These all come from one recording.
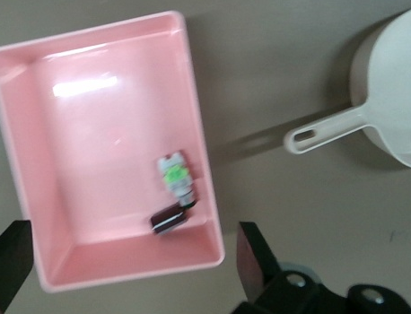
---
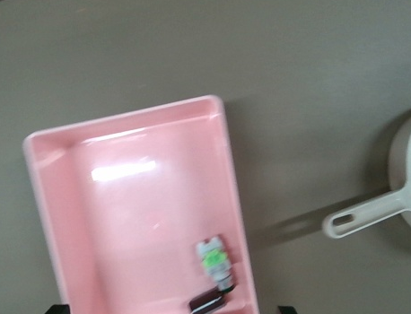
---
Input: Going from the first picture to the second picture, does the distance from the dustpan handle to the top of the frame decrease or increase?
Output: increase
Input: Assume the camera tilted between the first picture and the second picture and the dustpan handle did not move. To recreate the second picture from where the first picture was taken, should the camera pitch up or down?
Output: up
